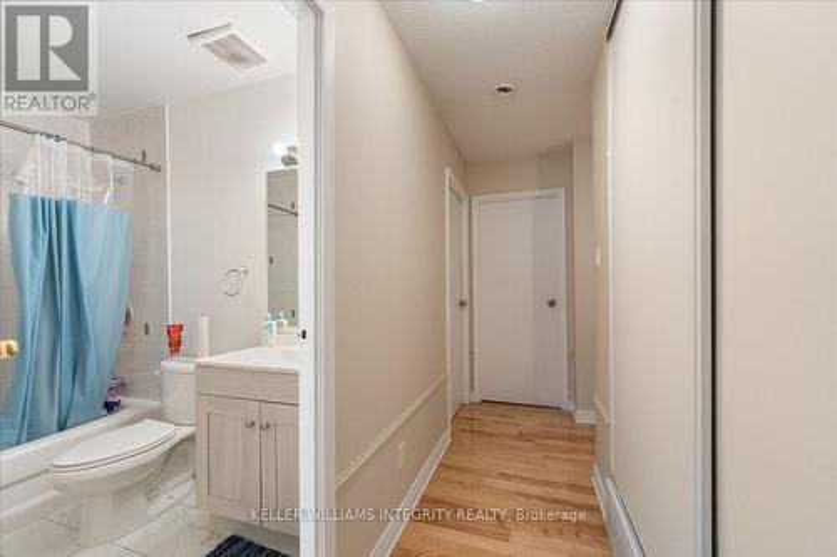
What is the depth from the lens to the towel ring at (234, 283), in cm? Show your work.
Opposite edges: (234, 267), (234, 296)
Physical size parallel to the image plane ≈ 18.0 cm
Size in the image = 296 − 267 = 29 px
Focal length ≈ 360 px
Distance from the camera = focal length × physical size ÷ size in the image = 360 × 18.0 ÷ 29 = 223.4 cm
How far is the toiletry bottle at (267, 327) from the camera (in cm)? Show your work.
Opposite edges: (267, 313), (267, 346)
Physical size parallel to the image plane ≈ 18.8 cm
Size in the image = 346 − 313 = 33 px
Distance from the camera = focal length × physical size ÷ size in the image = 360 × 18.8 ÷ 33 = 205.1 cm
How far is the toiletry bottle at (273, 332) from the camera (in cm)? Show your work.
Opposite edges: (271, 316), (272, 345)
Physical size parallel to the image plane ≈ 16.7 cm
Size in the image = √((272 − 271)² + (345 − 316)²) = 29 px
Distance from the camera = focal length × physical size ÷ size in the image = 360 × 16.7 ÷ 29 = 207.3 cm
